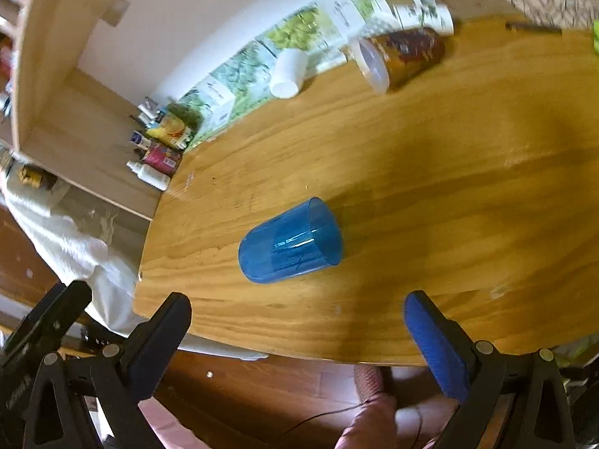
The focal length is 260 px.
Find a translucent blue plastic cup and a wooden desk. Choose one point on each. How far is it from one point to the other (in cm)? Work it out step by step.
Translucent blue plastic cup: at (291, 242), depth ≈ 23.8 cm
Wooden desk: at (461, 184), depth ≈ 21.6 cm
Gap across the image ≈ 17.6 cm
Depth gap = 23.8 − 21.6 = 2.2 cm
Straight-line distance = √(gap across the image² + depth gap²) = √(17.6² + 2.2²) = 17.7 cm
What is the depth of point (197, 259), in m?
0.420
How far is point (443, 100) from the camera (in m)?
0.257
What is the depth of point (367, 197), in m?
0.276
